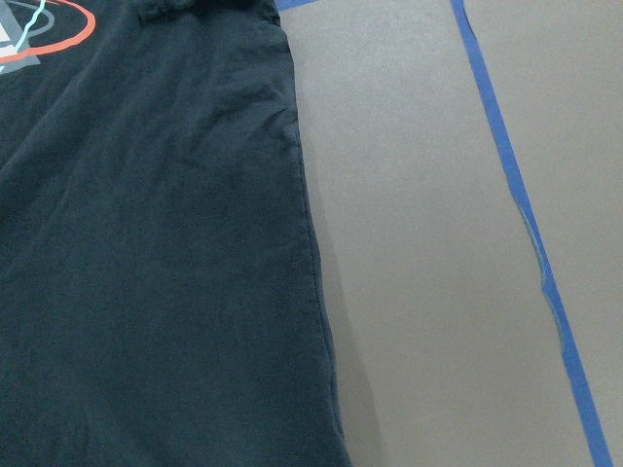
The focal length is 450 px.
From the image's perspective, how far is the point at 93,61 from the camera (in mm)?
360

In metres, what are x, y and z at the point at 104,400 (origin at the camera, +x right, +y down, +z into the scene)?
(-0.139, 0.112, 0.300)

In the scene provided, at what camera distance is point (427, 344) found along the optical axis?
285mm

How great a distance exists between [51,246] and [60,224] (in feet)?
0.058

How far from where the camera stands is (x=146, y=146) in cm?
34.2

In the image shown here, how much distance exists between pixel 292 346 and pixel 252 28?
0.239 meters

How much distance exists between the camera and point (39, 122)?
0.350 m

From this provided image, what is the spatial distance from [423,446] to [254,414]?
0.345ft

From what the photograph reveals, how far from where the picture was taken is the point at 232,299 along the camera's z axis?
305 millimetres

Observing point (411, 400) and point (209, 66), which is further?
point (209, 66)

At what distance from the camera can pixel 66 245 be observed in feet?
1.079

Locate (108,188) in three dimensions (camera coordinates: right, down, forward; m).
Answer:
(-0.153, -0.033, 0.337)

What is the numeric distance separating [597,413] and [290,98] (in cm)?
28.3

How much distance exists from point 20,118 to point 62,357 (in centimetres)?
19.2

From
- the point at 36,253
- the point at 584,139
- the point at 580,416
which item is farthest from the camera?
the point at 36,253

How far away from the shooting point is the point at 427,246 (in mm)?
298

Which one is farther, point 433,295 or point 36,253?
point 36,253

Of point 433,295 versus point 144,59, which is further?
point 144,59

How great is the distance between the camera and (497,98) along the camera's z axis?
31.4 cm

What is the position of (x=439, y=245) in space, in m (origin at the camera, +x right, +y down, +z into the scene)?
(0.084, 0.009, 0.297)

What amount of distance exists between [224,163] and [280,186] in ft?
0.154

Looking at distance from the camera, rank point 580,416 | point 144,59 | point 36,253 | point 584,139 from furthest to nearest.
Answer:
point 144,59 > point 36,253 > point 584,139 > point 580,416

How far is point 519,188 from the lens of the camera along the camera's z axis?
0.298 metres
